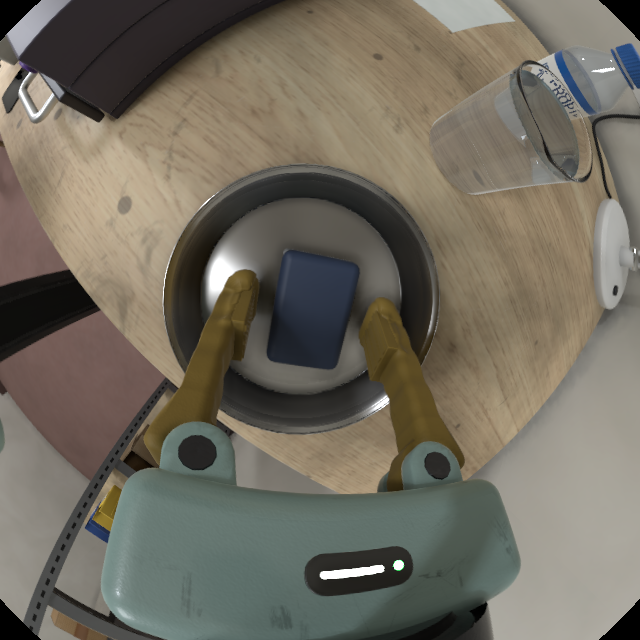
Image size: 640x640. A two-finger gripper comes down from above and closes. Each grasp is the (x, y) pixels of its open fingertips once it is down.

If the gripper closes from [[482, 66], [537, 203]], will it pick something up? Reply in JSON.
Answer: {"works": true}

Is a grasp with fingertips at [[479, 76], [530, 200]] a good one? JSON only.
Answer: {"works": true}

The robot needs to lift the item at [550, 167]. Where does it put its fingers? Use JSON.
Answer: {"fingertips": [[476, 73], [540, 200]]}

